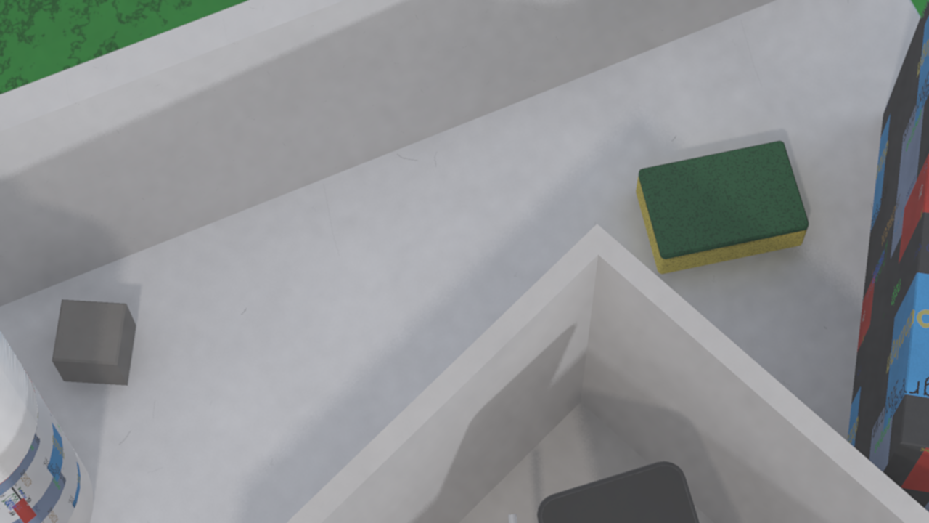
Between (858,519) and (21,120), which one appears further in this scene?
(21,120)

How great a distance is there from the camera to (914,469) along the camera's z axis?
39.20 inches

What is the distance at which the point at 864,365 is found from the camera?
1147mm

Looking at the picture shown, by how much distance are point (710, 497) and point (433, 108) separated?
285 mm

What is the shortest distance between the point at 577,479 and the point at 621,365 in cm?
11.4

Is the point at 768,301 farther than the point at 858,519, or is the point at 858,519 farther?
the point at 768,301

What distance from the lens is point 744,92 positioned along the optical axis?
1262 mm

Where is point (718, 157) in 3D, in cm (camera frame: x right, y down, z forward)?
(15.1, -6.2, 121.3)

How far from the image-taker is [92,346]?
3.815 feet

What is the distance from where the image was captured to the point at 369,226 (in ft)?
4.038

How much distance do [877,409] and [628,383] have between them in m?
0.130

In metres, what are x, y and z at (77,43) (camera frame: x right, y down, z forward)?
(-0.404, -0.228, 2.138)

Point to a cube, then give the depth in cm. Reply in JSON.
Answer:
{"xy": [94, 342], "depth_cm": 116.4}

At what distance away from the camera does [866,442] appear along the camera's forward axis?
1.085 metres

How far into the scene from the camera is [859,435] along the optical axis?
1.121m

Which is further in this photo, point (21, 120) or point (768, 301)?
point (768, 301)

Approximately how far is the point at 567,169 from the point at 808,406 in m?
0.204

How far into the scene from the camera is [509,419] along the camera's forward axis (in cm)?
107.6
